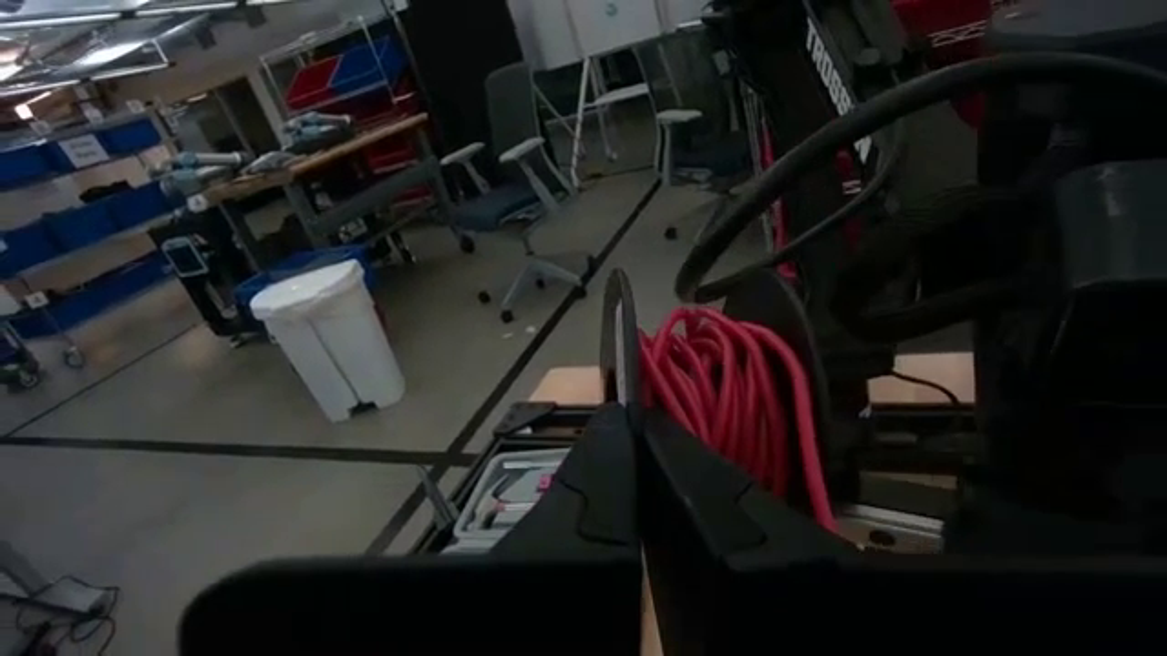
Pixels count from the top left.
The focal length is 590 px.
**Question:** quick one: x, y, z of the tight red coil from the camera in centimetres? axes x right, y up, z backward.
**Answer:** (2.6, -1.1, -12.5)

